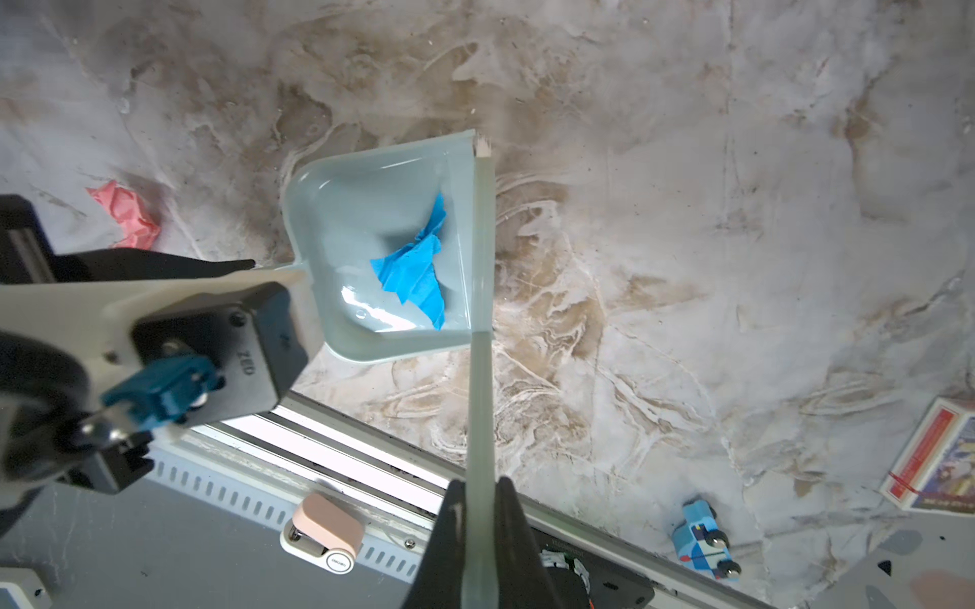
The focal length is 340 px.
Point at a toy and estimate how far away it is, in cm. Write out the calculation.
Position in the image: (699, 540)
Opposite edges: (684, 505), (716, 579)
Size in the image = √((716 − 684)² + (579 − 505)²) = 81 px
Real size ≈ 6.9 cm
Distance from the camera = focal length × real size ÷ size in the image = 340 × 6.9 ÷ 81 = 29.0 cm
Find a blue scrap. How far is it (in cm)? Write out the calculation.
Position in the image: (404, 271)
Opposite edges: (370, 260), (432, 262)
Size in the image = √((432 − 370)² + (262 − 260)²) = 62 px
Real size ≈ 4.3 cm
Distance from the camera = focal length × real size ÷ size in the image = 340 × 4.3 ÷ 62 = 23.6 cm
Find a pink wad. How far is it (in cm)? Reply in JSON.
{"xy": [123, 204], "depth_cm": 21.2}
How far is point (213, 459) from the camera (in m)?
0.293
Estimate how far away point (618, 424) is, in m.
0.273
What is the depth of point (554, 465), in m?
0.287
